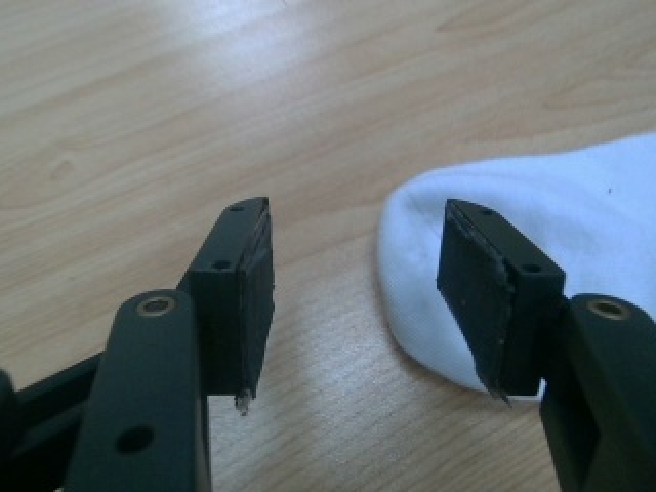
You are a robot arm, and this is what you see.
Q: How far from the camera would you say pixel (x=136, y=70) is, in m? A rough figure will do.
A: 0.18 meters
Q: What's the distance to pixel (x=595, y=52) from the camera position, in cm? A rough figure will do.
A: 17 centimeters
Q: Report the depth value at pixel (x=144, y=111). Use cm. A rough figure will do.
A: 17 centimeters
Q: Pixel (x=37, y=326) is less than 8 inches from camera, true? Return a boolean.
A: True
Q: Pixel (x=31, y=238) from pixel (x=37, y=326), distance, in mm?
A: 32 millimeters
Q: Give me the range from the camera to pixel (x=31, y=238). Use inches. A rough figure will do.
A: 6 inches
